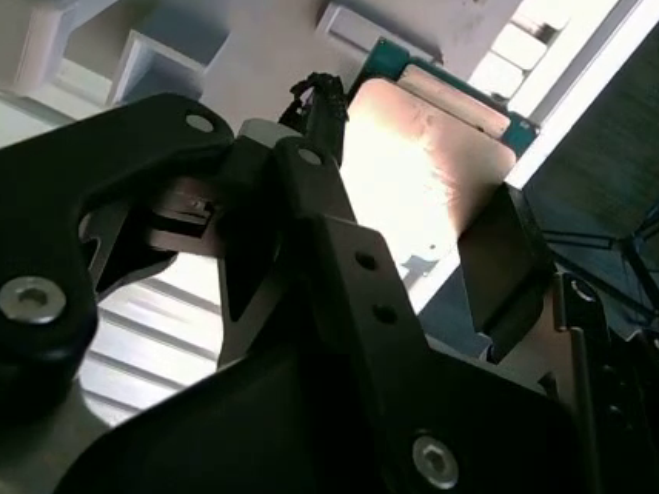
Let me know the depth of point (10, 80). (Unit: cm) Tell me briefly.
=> The camera is separated from point (10, 80) by 14.9 cm.
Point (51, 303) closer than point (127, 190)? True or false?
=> true
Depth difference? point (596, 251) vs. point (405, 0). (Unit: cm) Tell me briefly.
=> The distance from the camera to point (596, 251) exceeds that to point (405, 0) by 99.8 cm.
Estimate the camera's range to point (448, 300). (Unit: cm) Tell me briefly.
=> The camera is separated from point (448, 300) by 149.6 cm.
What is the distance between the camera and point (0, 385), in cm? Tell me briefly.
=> Relative to the camera, point (0, 385) sits at a depth of 6.4 cm.
